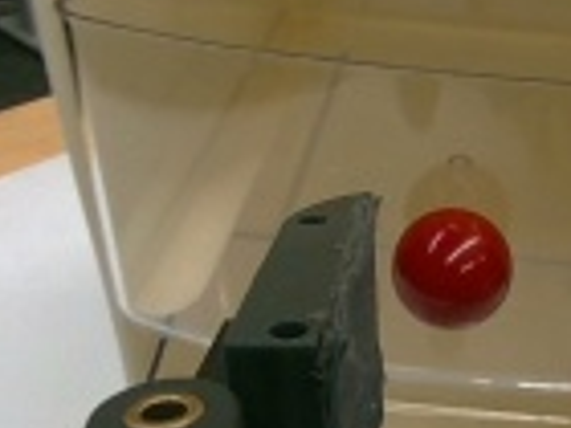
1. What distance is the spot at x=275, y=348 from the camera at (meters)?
0.079 m.
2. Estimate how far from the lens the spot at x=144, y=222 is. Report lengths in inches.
That's 6.7 in.
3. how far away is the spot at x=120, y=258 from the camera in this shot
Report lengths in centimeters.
16.6 cm.
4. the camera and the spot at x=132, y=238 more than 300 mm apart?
No.
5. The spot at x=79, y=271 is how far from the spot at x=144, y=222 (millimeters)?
About 203 mm, straight-line.
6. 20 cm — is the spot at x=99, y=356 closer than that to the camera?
No.
